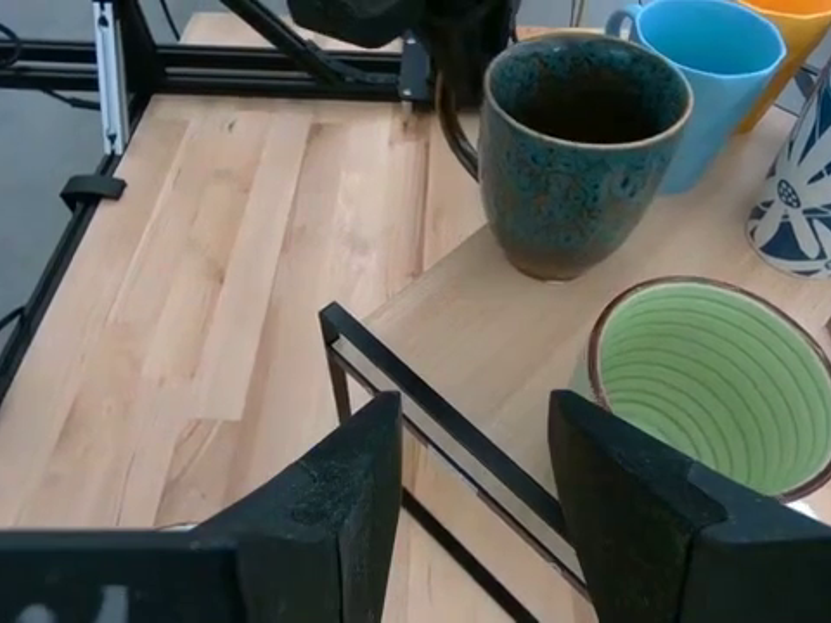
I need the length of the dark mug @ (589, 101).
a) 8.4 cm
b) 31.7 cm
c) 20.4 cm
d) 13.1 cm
d) 13.1 cm
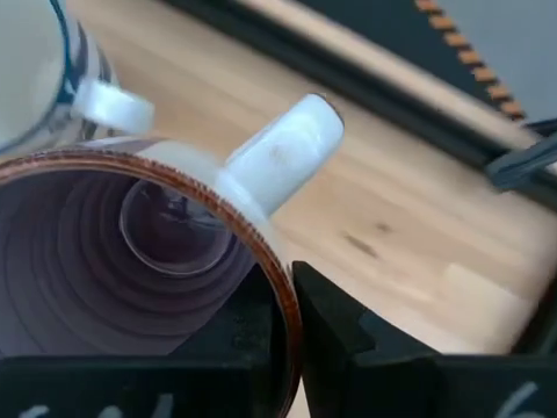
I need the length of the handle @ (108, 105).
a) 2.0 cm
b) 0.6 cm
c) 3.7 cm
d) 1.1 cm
c) 3.7 cm
